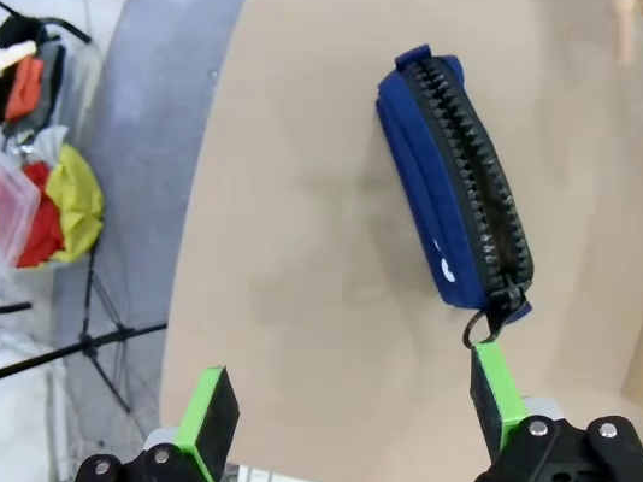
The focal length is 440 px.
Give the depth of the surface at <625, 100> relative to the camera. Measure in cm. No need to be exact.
36 cm.
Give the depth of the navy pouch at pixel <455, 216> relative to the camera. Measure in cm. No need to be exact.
29 cm.
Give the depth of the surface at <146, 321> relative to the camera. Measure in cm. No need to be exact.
130 cm.
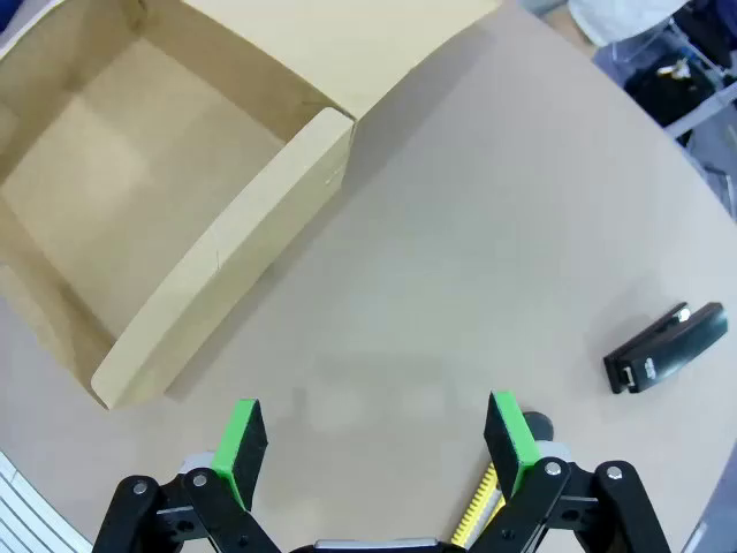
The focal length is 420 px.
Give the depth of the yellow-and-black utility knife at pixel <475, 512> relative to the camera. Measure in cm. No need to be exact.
25 cm.
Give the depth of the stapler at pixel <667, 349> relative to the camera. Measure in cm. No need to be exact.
26 cm.
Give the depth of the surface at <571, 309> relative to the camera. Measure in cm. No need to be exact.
29 cm.
